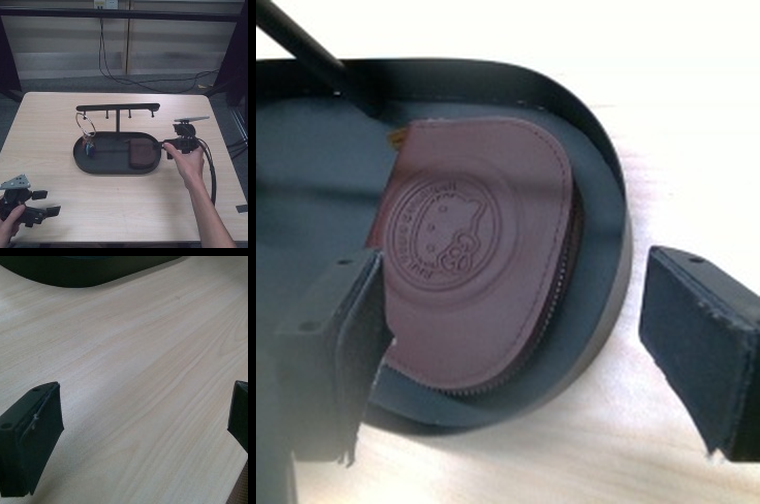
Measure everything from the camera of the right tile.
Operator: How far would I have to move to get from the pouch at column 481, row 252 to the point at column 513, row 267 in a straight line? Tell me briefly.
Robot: Approximately 1.4 cm.
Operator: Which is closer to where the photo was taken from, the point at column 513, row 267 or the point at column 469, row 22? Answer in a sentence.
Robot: The point at column 513, row 267 is in front.
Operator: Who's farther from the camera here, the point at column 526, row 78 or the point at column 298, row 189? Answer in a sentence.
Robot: I'd go with the point at column 298, row 189.
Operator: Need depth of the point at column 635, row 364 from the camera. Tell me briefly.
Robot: Around 16.7 cm.
